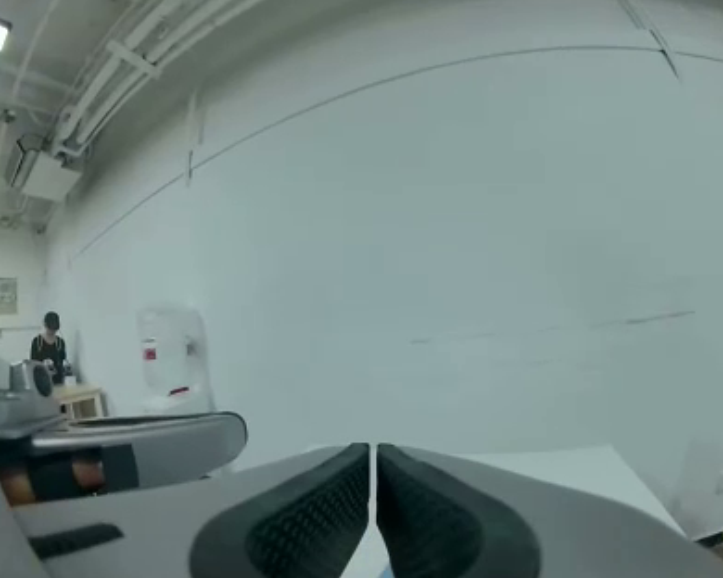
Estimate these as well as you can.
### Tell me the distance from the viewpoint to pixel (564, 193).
77.2 cm

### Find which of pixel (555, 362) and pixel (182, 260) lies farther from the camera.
pixel (182, 260)

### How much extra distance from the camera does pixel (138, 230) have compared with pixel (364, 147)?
66.9 cm

